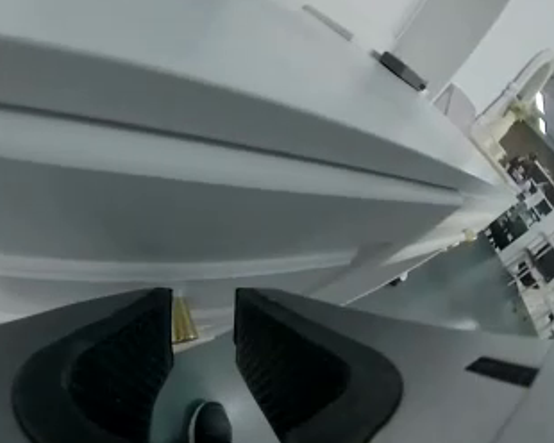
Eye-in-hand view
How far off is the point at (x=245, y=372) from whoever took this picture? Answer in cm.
10.7 cm.

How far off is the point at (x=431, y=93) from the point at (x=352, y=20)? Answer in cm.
32.2 cm.

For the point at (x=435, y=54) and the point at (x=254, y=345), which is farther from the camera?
The point at (x=435, y=54).

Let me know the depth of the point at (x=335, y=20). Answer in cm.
63.9 cm.

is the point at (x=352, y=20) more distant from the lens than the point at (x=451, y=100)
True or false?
False.

